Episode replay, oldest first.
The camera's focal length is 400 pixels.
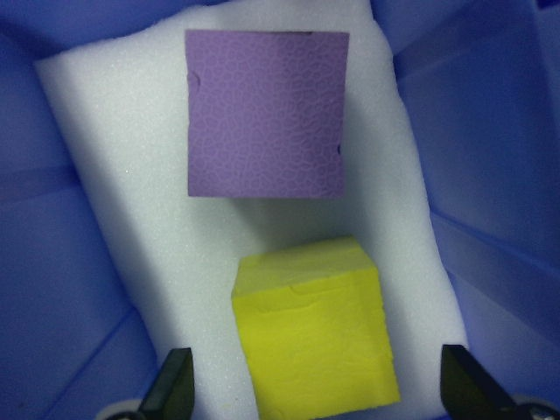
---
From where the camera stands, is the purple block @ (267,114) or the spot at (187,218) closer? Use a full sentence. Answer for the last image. Between the purple block @ (267,114) and the spot at (187,218), the one more in the foreground is the purple block @ (267,114).
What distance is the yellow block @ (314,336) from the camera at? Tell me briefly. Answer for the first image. The yellow block @ (314,336) sits 165 millimeters from the camera.
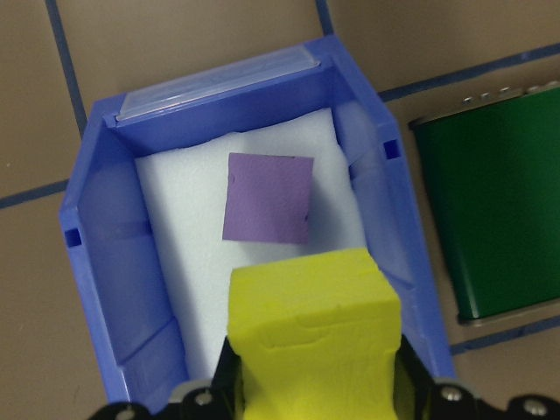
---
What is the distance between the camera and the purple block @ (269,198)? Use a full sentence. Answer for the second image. The purple block @ (269,198) lies at roughly 306 millimeters from the camera.
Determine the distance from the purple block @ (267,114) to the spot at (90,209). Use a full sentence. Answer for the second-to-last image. The actual distance between the purple block @ (267,114) and the spot at (90,209) is close to 120 millimeters.
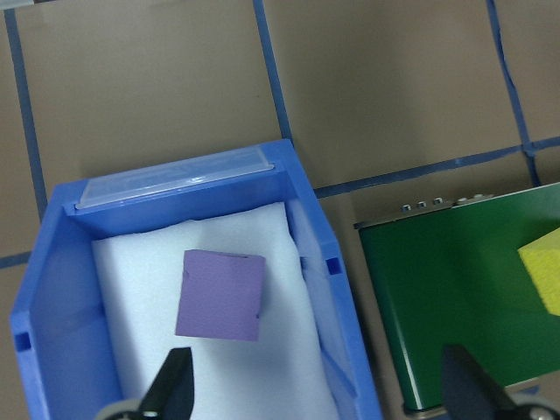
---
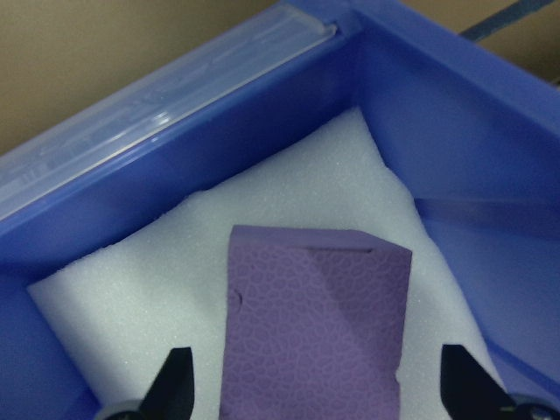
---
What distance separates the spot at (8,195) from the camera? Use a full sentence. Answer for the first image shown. Along the camera's viewing axis, the spot at (8,195) is 161 millimeters out.
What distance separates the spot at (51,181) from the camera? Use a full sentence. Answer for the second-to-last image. From the look of it, the spot at (51,181) is 379 millimeters from the camera.
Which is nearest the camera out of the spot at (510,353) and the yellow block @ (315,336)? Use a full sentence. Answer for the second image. Of the yellow block @ (315,336) and the spot at (510,353), the one nearer the lens is the yellow block @ (315,336).
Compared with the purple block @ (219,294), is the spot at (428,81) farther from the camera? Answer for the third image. yes
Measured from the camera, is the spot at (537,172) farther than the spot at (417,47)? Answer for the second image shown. no
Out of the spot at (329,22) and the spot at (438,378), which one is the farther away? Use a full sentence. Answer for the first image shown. Of the spot at (329,22) and the spot at (438,378), the one sitting further away is the spot at (438,378).
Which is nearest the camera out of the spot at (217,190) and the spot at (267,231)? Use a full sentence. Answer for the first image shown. From the camera's viewpoint, the closer of the spot at (217,190) and the spot at (267,231) is the spot at (217,190).
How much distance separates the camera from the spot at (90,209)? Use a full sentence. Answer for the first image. The camera is separated from the spot at (90,209) by 213 millimeters.
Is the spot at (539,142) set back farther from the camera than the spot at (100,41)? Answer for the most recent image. no
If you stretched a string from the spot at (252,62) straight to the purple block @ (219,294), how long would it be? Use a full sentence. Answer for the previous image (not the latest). The distance from the spot at (252,62) to the purple block @ (219,294) is 237 millimeters.
